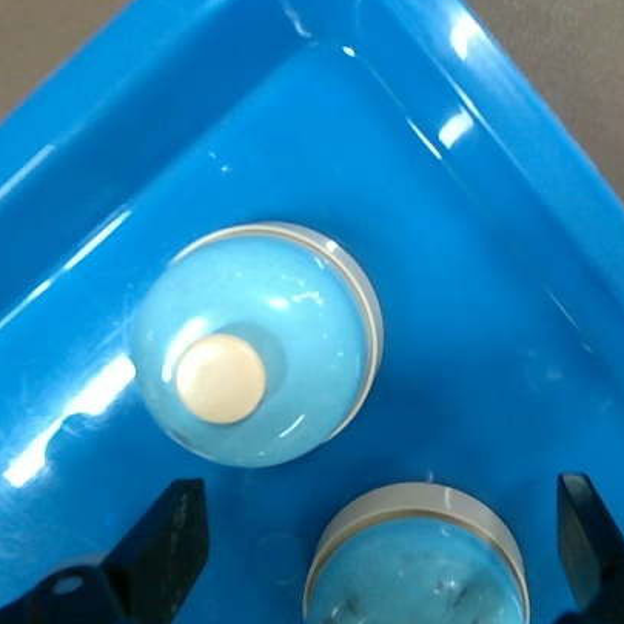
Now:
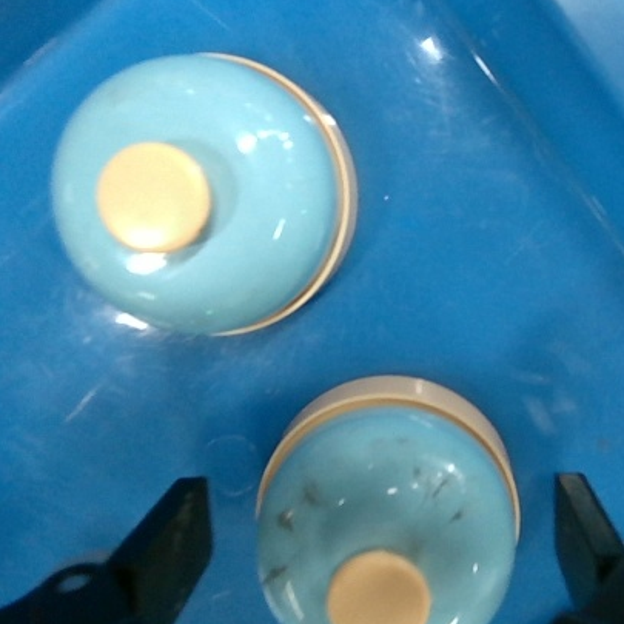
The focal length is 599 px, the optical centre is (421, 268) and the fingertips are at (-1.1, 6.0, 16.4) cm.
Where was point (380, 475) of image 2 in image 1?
[410, 589]
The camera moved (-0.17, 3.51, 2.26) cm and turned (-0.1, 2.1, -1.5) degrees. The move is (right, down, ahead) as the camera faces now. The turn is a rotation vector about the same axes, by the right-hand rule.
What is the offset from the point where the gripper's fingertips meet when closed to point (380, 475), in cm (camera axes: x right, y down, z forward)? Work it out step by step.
Match in image 1: (410, 589)
Lens distortion: small
With the camera's turn undone = (410, 589) rotated by (0.1, -2.1, 1.5) degrees = (380, 587)
Shift in y = 587 - 475 = 112 px
Pixels from centre = 587 - 268 = 319 px
Depth = (focal length * move down - pixels from centre * move ahead) / shift = (599 * 3.51 - 319 * 2.26) / 112 = (2102.49 - 720.94) / 112 = 1381.55 / 112 = 12.3 cm
Right of the camera = (x - centre x) * depth / focal length = (380 - 421) * 12.3 / 599 = -0.8 cm
Down from the camera = (y - centre y) * depth / focal length = (475 - 268) * 12.3 / 599 = 4.3 cm
Offset = (right, down, depth) - fingertips = (-0.8, 4.3, 12.3) - (-1.1, 6.0, 16.4) = (0.3, -1.7, -4.1) cm
Between the fingers? no
